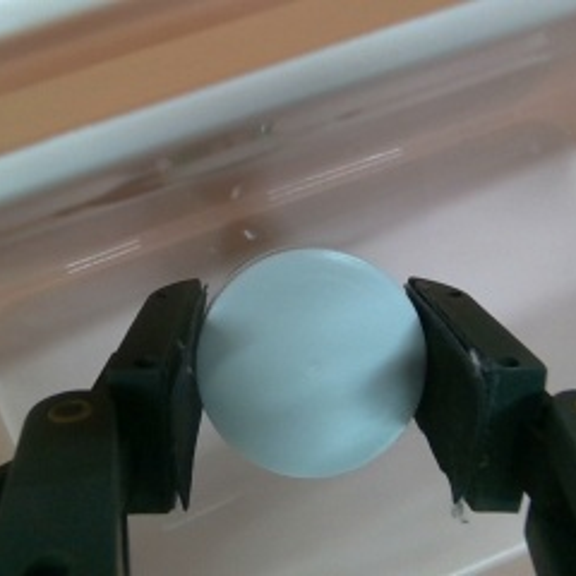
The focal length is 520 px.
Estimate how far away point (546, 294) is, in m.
0.175
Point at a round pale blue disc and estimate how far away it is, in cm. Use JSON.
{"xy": [313, 334], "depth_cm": 8.3}
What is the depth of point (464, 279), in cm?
17.1
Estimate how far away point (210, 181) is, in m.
0.156
